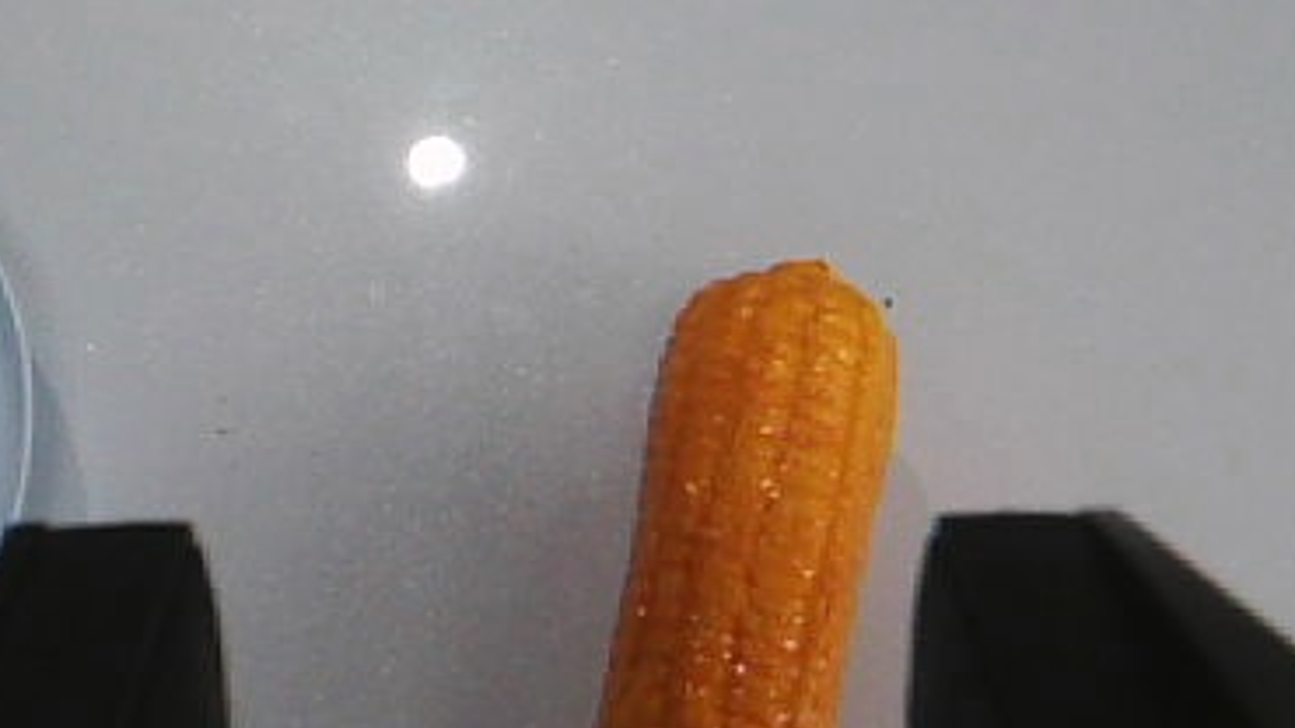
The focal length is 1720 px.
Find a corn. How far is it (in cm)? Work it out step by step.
Pixel: (736, 642)
Edge pixels: (613, 640), (844, 681)
Size in the image = √((844 - 613)² + (681 - 640)²) = 235 px
True size ≈ 3.9 cm
Depth = focal length · true size / size in the image = 1720 · 3.9 / 235 = 28.5 cm
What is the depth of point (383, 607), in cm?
33.9
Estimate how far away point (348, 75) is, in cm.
40.3
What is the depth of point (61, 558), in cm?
10.6
